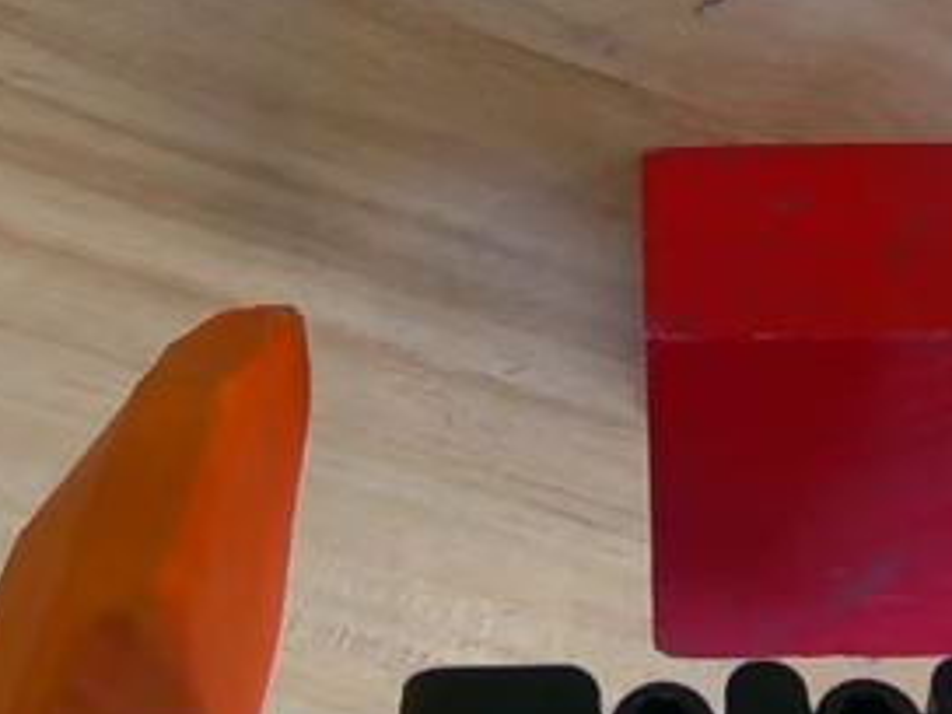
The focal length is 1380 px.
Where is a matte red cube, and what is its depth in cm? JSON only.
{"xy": [866, 337], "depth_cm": 11.8}
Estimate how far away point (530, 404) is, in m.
0.176
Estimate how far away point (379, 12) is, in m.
0.150
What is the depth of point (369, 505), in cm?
18.5
